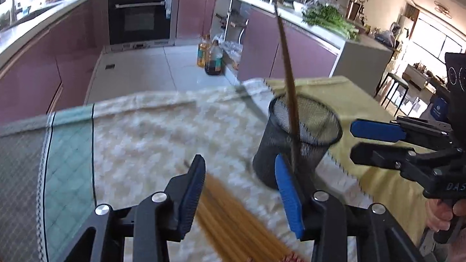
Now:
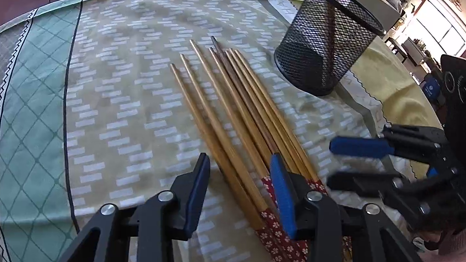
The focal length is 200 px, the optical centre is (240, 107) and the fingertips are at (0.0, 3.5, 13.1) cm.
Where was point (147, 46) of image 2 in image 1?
[151, 168]
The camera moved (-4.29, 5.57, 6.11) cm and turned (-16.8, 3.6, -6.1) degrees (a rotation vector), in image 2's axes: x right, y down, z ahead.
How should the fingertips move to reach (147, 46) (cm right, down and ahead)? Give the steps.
Match in image 1: (151, 168)
Lens distortion: too large to triangulate
Estimated depth ≈ 17.1 cm
Right of the camera ≈ -8.9 cm
Down from the camera ≈ -5.9 cm
Offset = (right, down, depth) − fingertips = (-8.9, -5.9, 17.1) − (0.0, 3.5, 13.1) = (-8.9, -9.4, 4.0) cm
Would closing now pinch that exact spot? no
